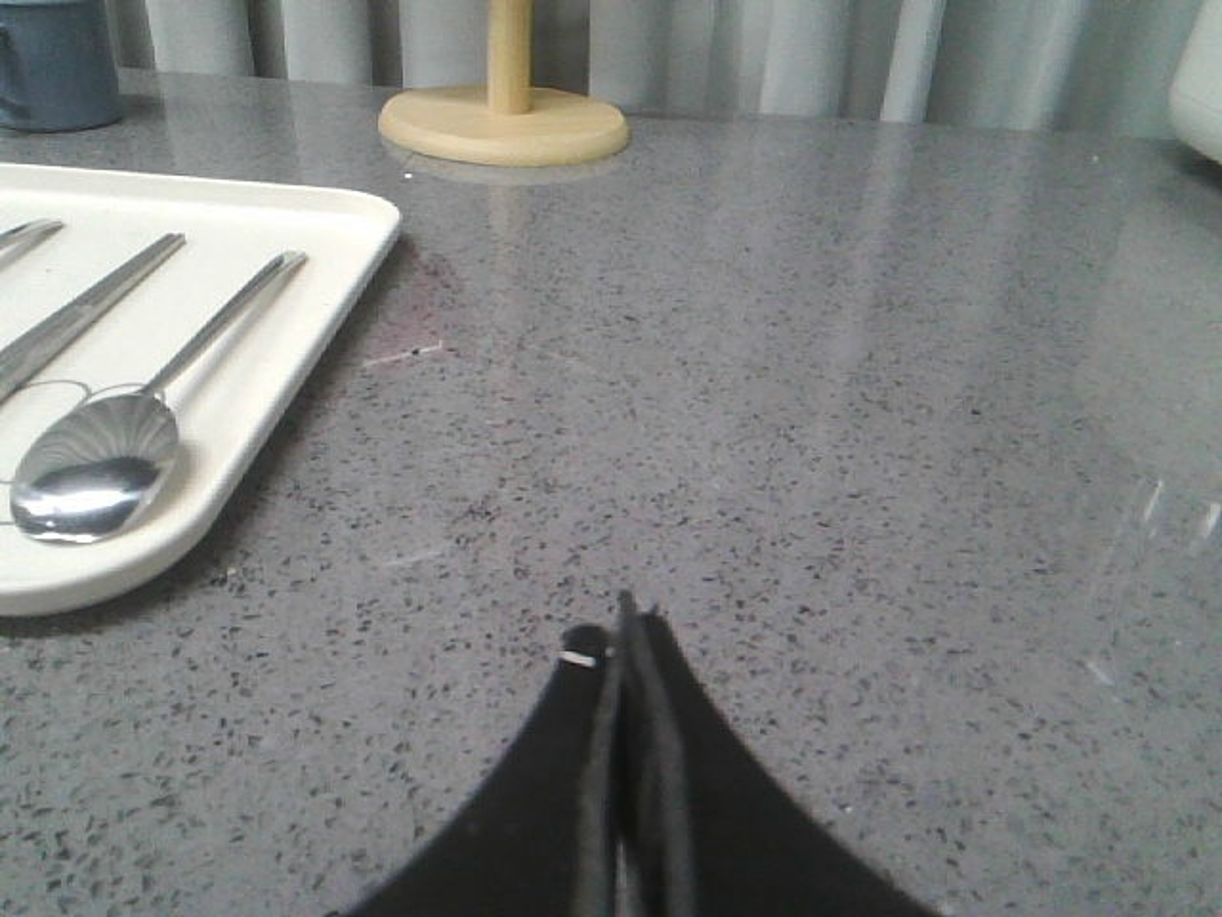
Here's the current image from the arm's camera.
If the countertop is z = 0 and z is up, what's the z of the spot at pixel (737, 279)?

0.000m

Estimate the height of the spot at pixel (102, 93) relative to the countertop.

0.017m

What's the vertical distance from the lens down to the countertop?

0.148m

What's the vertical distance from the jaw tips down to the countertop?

0.060m

